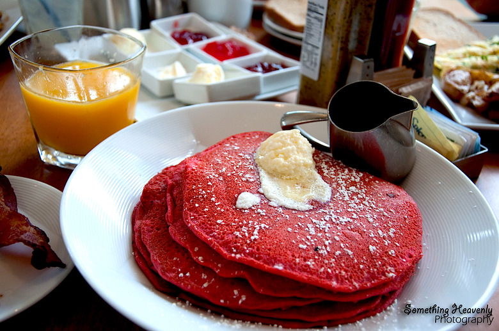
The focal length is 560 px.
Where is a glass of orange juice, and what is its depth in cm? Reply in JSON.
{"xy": [77, 87], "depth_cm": 36.2}
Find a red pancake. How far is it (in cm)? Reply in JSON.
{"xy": [275, 242], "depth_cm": 28.6}
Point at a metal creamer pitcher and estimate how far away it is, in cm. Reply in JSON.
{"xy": [365, 129], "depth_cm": 36.8}
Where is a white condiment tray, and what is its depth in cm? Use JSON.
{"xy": [196, 55], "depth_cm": 54.0}
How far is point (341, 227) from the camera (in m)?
0.298
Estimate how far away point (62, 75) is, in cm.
35.4
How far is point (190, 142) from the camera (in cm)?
39.3
